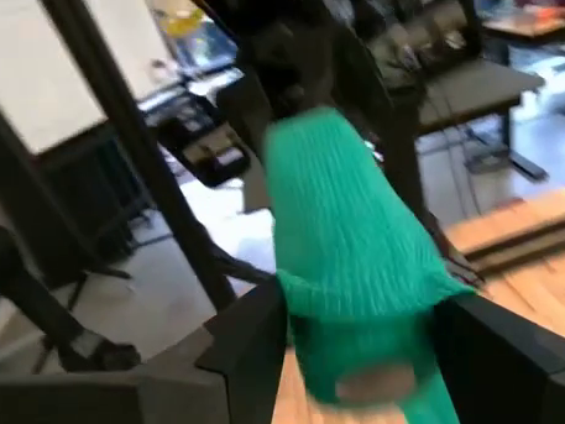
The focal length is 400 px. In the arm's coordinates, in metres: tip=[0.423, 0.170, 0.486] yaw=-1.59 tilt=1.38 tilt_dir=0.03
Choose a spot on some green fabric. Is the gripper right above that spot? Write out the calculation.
Green fabric: at (366, 281)
Where the gripper would land: (360, 289)
Error right in the image ≈ 0.003 m
Error up in the image ≈ -0.010 m (as if seen from straight overhead; perspective puts the point's pixel above the landing spot)
Image right, in the arm's axes = (cos(yaw), sin(yaw)) = (cos(-1.59), sin(-1.59)) = (-0.019, -1.000)
Image up, in the arm's axes = (-sin(yaw), cos(yaw)) = (1.000, -0.019)
Move = error right × image right + error up × image up = 0.003 × (-0.019, -1.000) + (-0.010) × (1.000, -0.019) = (-0.010, -0.003) m
Target = tip + move = (0.423, 0.170) + (-0.010, -0.003) = (0.413, 0.167) m
Distance to move = √((-0.010)² + (-0.003)²) = 0.010 m
Lined up (within 0.02 m)? 0.010 < 0.02, so yes
